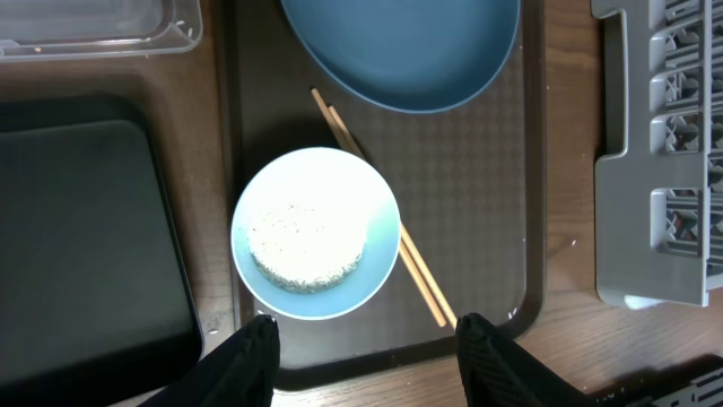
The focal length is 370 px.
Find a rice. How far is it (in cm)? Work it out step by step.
Location: (307, 239)
Edges: (306, 205), (306, 292)
Size in the image = 292 − 205 = 87 px
True size ≈ 6.7 cm
Distance from the camera = focal length × true size / size in the image = 370 × 6.7 / 87 = 28.5 cm
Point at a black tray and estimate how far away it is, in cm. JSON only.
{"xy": [102, 338], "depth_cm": 25.1}
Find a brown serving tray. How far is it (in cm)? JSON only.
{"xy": [458, 158], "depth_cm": 34.5}
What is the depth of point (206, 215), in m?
0.27
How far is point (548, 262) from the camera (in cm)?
39.3
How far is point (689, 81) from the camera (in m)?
0.33
